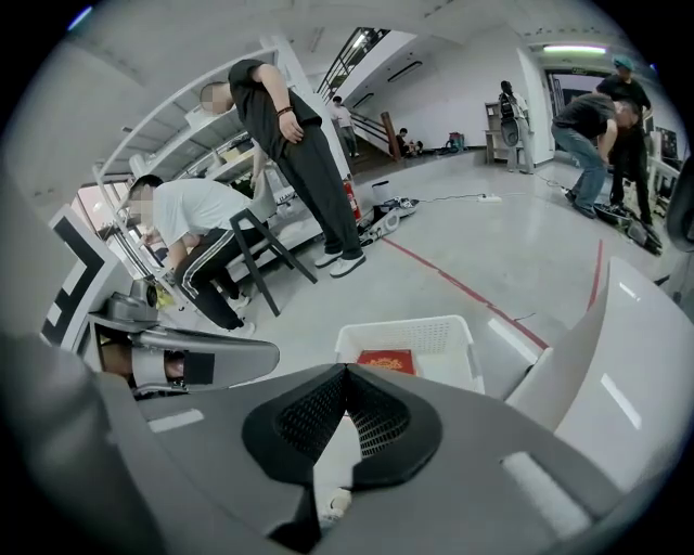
* **farther item, the red book seen at 387,361 vs the spot at pixel 322,336:** spot at pixel 322,336
* **the basket seen at 447,339 range from camera (centimeters):** 44
